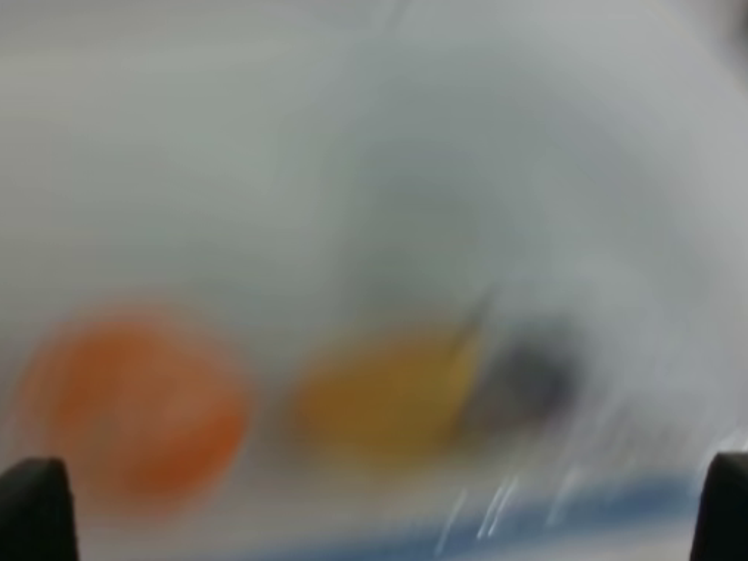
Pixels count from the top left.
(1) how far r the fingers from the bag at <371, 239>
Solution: 29.6 centimeters
